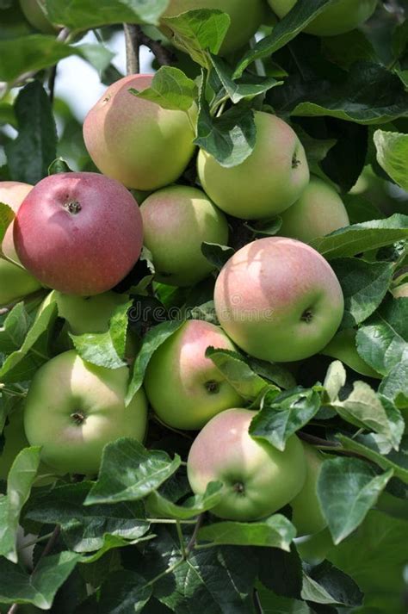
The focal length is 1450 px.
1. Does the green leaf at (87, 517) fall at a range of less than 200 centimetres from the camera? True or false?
True
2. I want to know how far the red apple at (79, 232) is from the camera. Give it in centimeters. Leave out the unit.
80.7
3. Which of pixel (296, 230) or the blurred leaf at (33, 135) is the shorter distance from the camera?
pixel (296, 230)
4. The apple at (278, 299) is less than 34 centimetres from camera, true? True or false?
False
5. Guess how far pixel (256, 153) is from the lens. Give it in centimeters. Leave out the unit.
81.7
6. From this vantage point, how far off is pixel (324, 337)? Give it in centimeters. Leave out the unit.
79.8
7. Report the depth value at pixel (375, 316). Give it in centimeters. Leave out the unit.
81.5
